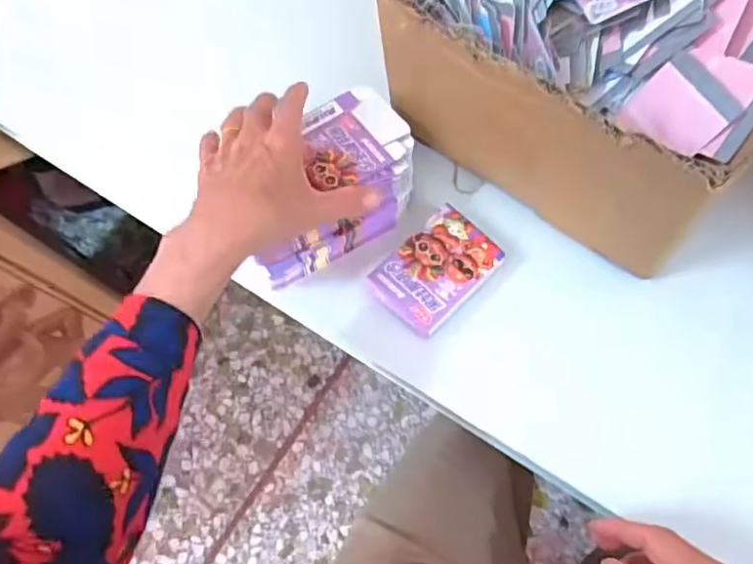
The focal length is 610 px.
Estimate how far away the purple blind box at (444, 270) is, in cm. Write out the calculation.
Opposite edges: (392, 312), (478, 227)
Physical size ≈ 9.5 cm
Apparent size = √((478 − 392)² + (312 − 227)²) = 121 px
Distance from the camera = focal length × physical size ÷ apparent size = 610 × 9.5 ÷ 121 = 47.9 cm
